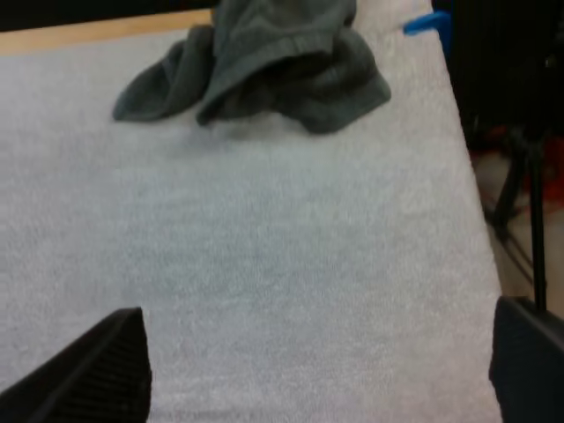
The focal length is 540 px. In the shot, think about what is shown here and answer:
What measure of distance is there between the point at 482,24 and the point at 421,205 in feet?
1.73

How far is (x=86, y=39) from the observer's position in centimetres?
68.0

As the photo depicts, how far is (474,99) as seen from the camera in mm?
1002

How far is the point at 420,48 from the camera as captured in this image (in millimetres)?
620

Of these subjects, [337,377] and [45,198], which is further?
[45,198]

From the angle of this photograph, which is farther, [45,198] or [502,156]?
[502,156]

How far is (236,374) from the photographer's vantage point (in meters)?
0.45

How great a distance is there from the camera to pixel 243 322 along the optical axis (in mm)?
469

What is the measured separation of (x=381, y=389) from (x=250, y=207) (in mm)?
210

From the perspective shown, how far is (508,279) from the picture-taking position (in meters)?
1.20

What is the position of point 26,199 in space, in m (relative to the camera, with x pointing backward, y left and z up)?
(-0.561, 0.271, 0.021)

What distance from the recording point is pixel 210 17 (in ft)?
2.24

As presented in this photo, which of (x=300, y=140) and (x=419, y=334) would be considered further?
(x=300, y=140)

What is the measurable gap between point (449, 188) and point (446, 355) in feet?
0.54

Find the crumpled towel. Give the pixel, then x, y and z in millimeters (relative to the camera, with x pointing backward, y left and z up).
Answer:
(264, 62), at (-514, 22, 151)

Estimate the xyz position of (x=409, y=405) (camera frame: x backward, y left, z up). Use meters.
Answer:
(-0.421, -0.094, -0.145)

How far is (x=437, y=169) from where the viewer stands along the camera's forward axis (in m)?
0.53

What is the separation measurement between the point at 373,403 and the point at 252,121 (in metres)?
0.32
